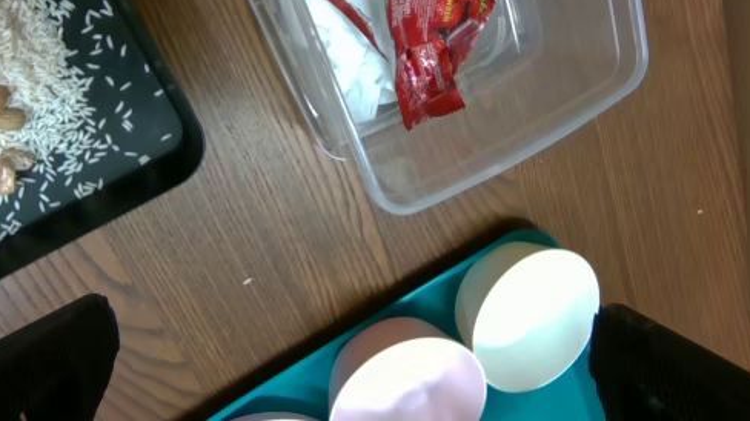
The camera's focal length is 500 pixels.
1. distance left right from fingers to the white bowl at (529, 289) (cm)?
13.0 cm to the right
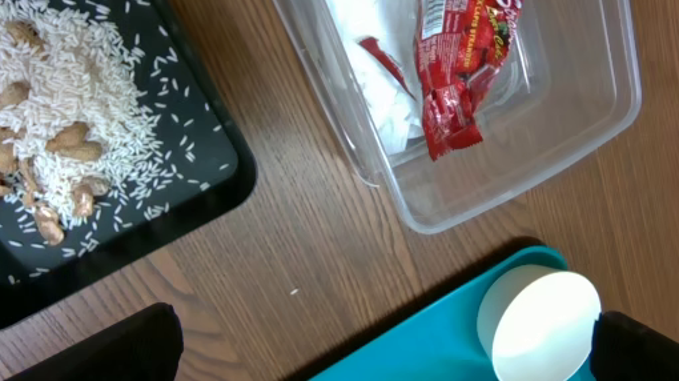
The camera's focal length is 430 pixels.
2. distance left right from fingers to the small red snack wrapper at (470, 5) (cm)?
5.1 cm to the right
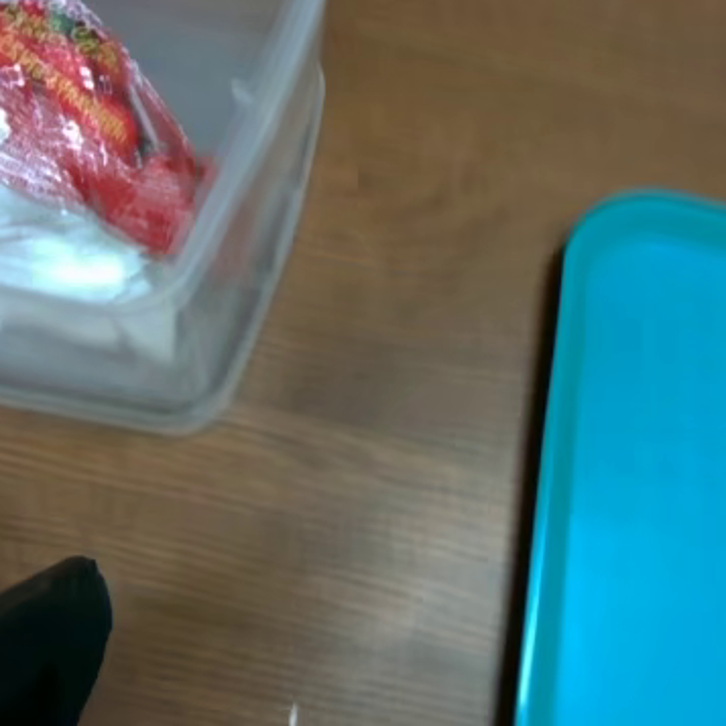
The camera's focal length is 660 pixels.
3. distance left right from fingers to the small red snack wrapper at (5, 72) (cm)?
14.0 cm to the left
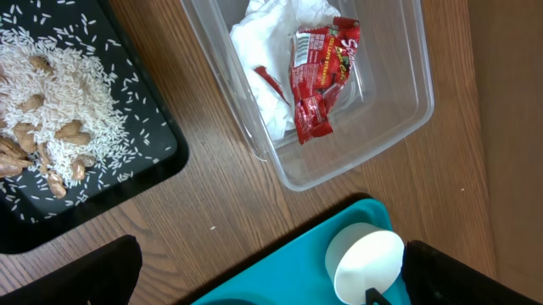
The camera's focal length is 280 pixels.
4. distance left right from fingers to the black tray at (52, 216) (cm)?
22.2 cm to the left
